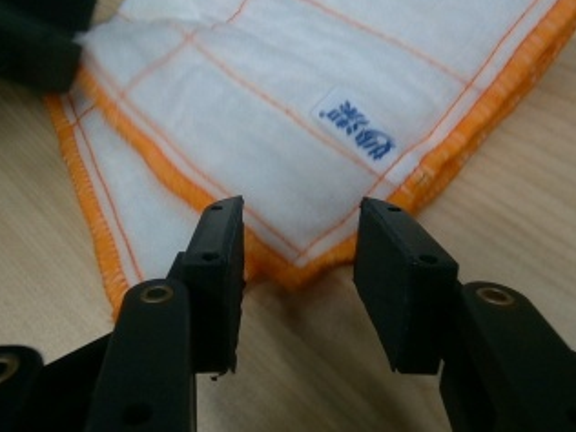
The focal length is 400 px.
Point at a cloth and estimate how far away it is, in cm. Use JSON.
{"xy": [314, 77], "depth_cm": 12.3}
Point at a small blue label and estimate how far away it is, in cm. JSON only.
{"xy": [356, 123], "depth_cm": 11.1}
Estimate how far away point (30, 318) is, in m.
0.13
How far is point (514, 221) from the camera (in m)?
0.12
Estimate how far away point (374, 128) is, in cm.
11.7
